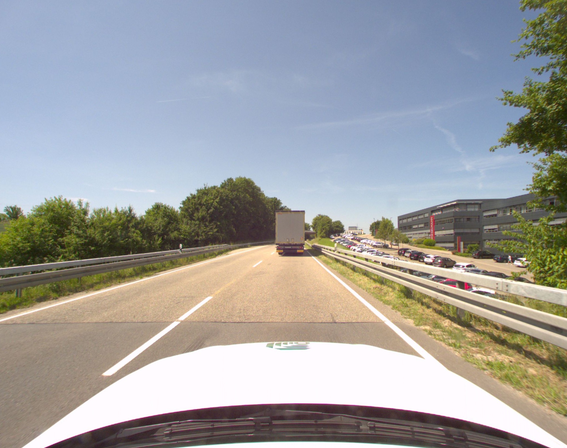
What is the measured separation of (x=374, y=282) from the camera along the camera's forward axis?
919cm

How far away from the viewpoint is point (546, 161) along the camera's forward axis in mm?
8810

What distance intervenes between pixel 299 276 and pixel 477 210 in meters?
85.6

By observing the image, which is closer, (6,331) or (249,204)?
(6,331)

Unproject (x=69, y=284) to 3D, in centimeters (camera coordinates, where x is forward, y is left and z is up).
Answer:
(867, 696, -195)

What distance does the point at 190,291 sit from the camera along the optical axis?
835 centimetres

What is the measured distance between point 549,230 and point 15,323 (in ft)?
46.0

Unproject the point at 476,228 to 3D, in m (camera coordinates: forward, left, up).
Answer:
(72.79, -52.03, -1.18)

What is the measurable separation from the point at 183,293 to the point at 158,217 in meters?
30.8

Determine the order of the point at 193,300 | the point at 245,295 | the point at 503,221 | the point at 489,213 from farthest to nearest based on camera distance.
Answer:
the point at 489,213 > the point at 503,221 > the point at 245,295 > the point at 193,300

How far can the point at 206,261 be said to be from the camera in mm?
20008

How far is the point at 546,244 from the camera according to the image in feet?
24.4

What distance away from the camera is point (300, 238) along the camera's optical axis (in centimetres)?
2292

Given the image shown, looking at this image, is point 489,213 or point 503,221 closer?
point 503,221

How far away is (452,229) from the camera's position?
246ft

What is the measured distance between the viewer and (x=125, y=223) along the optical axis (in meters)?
29.7

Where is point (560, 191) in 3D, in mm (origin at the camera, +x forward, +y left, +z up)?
(8077, -8242, 934)

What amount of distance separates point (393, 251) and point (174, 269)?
6530cm

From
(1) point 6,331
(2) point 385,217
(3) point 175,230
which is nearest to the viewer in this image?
(1) point 6,331

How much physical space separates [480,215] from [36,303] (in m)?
89.2

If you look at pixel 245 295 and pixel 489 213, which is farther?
pixel 489 213

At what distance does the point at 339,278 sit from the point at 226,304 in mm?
5645

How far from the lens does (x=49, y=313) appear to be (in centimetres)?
591
